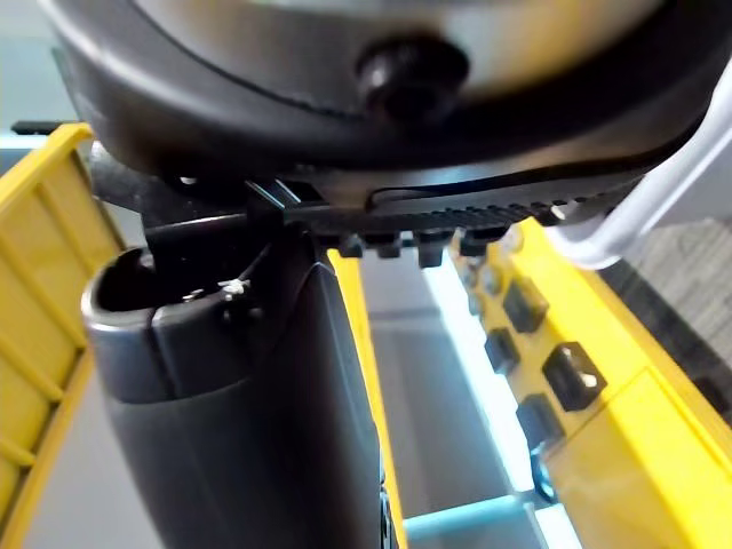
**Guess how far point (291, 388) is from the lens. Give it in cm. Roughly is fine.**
6 cm.

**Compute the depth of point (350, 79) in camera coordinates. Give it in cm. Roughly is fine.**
5 cm.

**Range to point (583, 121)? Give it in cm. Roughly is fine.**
5 cm.

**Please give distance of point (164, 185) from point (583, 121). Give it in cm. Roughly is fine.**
7 cm.

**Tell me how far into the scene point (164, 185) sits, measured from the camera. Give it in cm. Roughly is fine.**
6 cm.

